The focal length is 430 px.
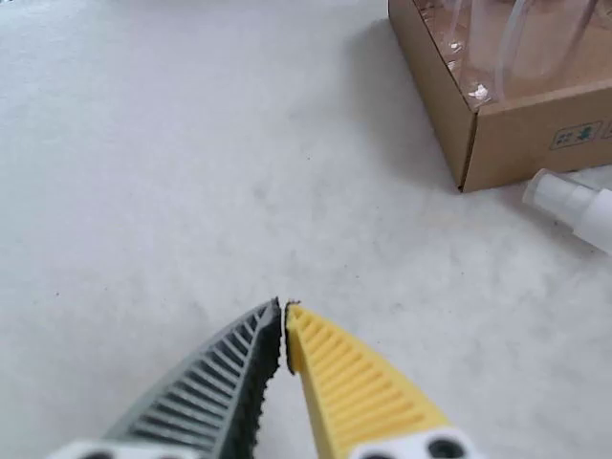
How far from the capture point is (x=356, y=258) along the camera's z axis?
0.709 feet

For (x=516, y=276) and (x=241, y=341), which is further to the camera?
(x=516, y=276)

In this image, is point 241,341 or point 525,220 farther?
point 525,220

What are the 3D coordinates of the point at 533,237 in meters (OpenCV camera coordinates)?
(0.105, 0.002, 0.201)

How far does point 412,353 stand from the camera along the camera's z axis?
0.187 meters

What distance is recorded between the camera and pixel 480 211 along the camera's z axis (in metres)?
0.213

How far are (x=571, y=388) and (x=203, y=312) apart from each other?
16.3 centimetres

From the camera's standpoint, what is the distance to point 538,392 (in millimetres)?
170

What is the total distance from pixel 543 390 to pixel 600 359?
0.026 m

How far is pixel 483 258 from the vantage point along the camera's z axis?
202 millimetres

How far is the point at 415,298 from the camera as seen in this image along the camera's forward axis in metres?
0.199

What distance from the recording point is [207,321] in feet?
0.695

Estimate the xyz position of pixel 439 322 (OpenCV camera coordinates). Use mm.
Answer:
(59, 40, 192)

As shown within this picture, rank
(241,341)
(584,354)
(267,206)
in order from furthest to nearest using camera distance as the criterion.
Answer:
(267,206) > (584,354) > (241,341)

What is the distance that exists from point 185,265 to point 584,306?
7.44 inches

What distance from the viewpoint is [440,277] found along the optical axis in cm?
20.2

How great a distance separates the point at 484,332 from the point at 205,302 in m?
0.132

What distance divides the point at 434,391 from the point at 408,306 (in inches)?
1.49

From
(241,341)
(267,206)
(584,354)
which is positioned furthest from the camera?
(267,206)

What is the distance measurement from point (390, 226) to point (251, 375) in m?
0.135

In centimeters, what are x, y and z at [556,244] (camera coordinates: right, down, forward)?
(11.3, 0.5, 19.7)

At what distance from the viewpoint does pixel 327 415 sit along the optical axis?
8.9cm

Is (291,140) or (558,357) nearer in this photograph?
(558,357)
